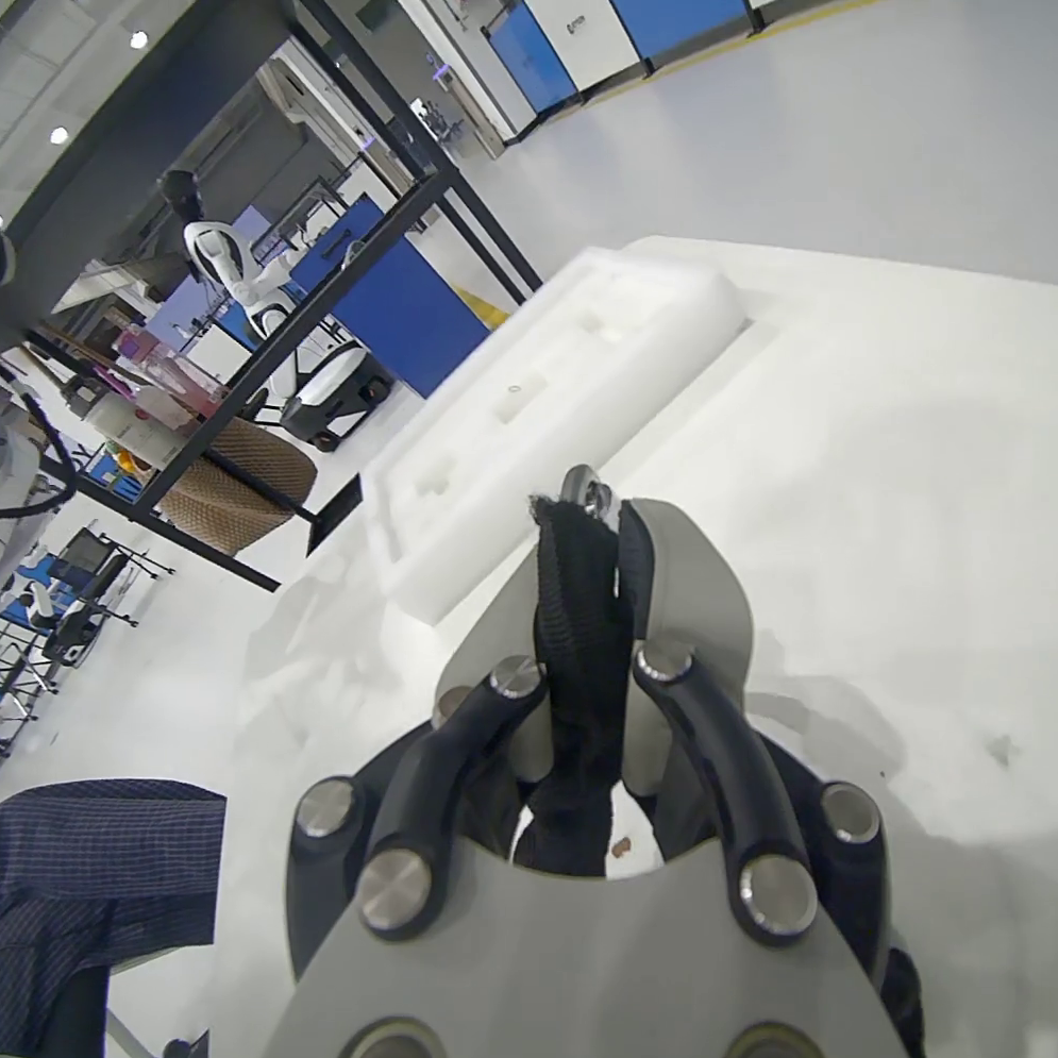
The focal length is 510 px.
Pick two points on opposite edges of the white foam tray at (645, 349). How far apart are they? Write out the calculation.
Actual size ≈ 29.6 cm
Opposite edges: (375, 563), (691, 263)
Apparent size = sqrt((691 - 375)^2 + (563 - 263)^2) = 436 px
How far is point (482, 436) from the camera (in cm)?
39.2
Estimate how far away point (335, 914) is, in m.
0.06
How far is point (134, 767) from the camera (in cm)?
215.9
